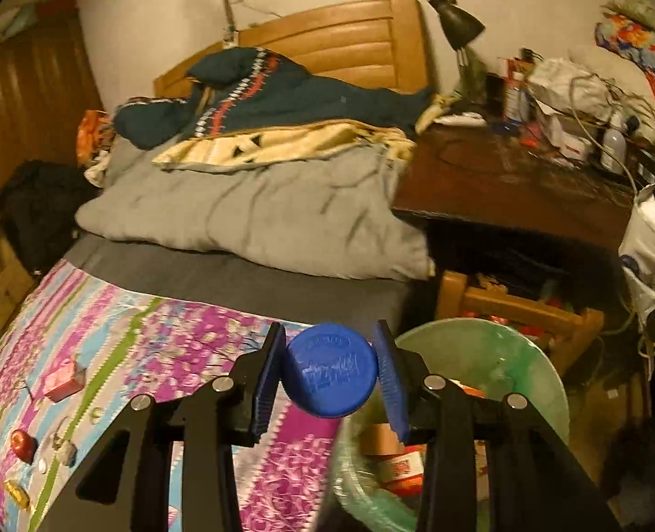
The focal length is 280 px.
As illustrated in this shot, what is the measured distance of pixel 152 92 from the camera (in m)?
1.262

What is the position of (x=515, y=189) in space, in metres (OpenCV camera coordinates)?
(0.319, -0.129, 0.388)

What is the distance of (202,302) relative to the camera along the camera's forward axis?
48.6 cm

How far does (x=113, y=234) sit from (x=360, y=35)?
112.7cm

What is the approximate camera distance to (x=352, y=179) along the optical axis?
0.499 metres

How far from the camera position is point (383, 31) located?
723mm

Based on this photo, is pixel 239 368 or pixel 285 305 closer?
pixel 239 368

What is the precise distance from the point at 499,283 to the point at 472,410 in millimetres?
519

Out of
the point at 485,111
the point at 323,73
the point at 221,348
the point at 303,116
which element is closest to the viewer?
the point at 221,348

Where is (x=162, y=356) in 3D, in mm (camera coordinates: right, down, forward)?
(-280, 154, 400)

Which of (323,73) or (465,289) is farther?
(323,73)

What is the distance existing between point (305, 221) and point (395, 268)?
16.6 cm

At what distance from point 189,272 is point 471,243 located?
611mm

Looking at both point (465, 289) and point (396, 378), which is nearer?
point (396, 378)

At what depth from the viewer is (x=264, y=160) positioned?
26.47 inches

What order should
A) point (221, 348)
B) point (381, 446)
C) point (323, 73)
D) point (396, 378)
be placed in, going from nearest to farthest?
point (396, 378), point (381, 446), point (221, 348), point (323, 73)

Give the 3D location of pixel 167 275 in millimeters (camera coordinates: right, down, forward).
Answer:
(-373, 24, 578)

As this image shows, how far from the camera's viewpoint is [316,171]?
58.3 centimetres

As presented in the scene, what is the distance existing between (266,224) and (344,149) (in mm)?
282

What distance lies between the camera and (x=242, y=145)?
69.2 centimetres

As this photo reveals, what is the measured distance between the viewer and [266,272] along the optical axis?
0.512m

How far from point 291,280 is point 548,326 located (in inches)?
16.36

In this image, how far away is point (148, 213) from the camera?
661 millimetres
